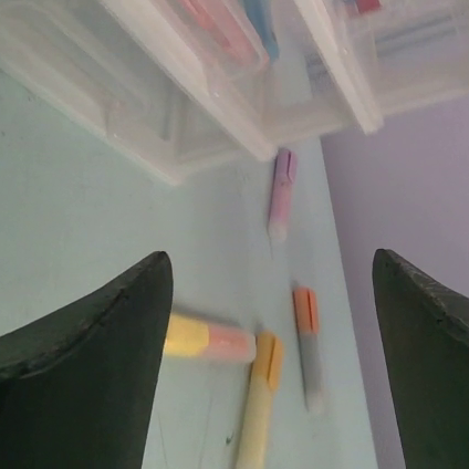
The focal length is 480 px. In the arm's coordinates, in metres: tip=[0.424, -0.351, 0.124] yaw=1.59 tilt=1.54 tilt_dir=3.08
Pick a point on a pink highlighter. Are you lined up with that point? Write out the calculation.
Pink highlighter: pixel (284, 170)
Spot straight below the gripper: (11, 318)
Offset right in the picture ≈ 0.237 m
Offset up in the picture ≈ 0.241 m
Picture right, in the arm's axes = (cos(yaw), sin(yaw)) = (cos(1.59), sin(1.59)) = (-0.019, 1.000)
Picture up, in the arm's axes = (-sin(yaw), cos(yaw)) = (-1.000, -0.019)
Move = offset right × picture right + offset up × picture up = 0.237 × (-0.019, 1.000) + 0.241 × (-1.000, -0.019) = (-0.246, 0.232) m
New position = tip + move = (0.424, -0.351) + (-0.246, 0.232) = (0.178, -0.119) m
Length of the move = √((-0.246)² + 0.232²) = 0.338 m
Lined up (within 0.02 m)? 0.338 ≥ 0.02, so no
